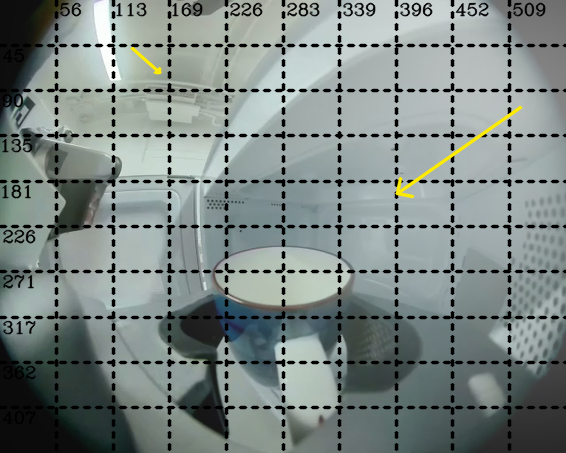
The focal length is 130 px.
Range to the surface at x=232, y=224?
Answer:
About 0.2 m.
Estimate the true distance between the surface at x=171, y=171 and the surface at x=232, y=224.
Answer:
About 3.1 m.
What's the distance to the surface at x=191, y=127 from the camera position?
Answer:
About 2.2 m.
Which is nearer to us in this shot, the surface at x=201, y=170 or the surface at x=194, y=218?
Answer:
The surface at x=194, y=218.
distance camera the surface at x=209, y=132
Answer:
About 2.5 m.
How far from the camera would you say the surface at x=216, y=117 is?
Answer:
About 2.1 m.
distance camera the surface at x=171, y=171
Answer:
About 2.1 m.
